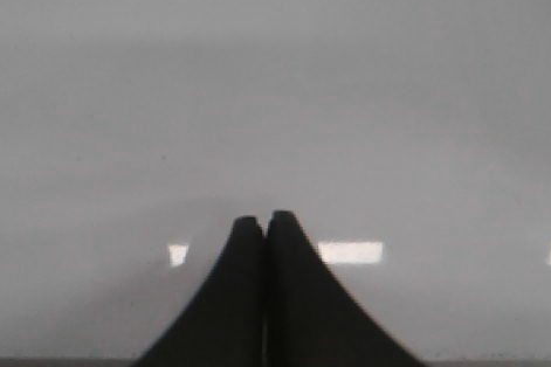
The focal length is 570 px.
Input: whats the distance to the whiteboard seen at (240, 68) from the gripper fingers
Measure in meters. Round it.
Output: 0.07 meters
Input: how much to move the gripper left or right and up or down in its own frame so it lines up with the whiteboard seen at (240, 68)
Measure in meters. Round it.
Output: left by 0.01 meters, up by 0.02 meters
